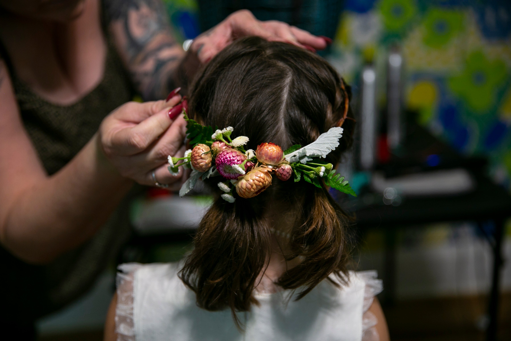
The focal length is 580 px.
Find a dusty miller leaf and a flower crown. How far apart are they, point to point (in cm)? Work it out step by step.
Dusty miller leaf: pixel (320, 144), depth ≈ 58.1 cm
Flower crown: pixel (255, 162), depth ≈ 58.2 cm
Difference across the image ≈ 6.7 cm
Depth difference = 58.2 − 58.1 = 0.1 cm
Straight-line distance = √(difference across the image² + depth difference²) = √(6.7² + 0.1²) = 6.7 cm
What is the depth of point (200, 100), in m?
0.647
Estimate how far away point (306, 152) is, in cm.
58.0
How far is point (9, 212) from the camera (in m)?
0.757
